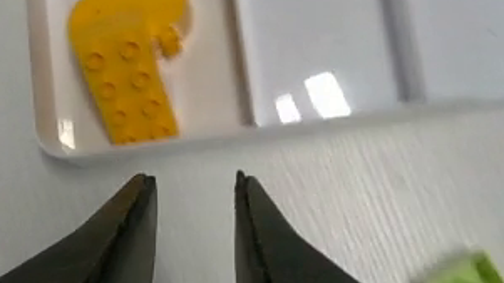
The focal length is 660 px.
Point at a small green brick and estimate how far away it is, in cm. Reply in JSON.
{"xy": [466, 280], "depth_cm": 30.5}
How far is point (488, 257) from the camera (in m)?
0.311
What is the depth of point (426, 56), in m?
0.332
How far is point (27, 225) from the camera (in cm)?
32.5
